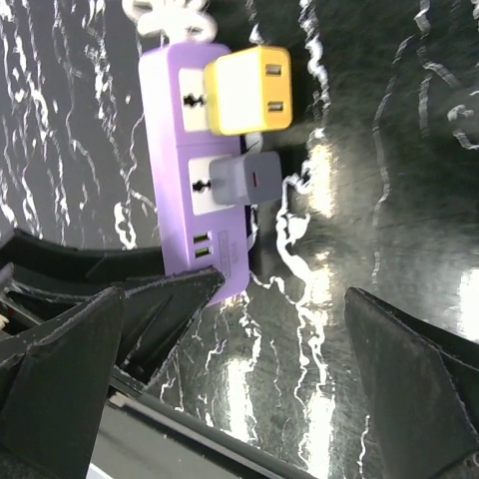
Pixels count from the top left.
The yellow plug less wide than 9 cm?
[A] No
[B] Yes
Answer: [B] Yes
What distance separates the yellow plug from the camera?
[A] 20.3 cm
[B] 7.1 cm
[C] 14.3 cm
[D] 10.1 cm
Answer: [A] 20.3 cm
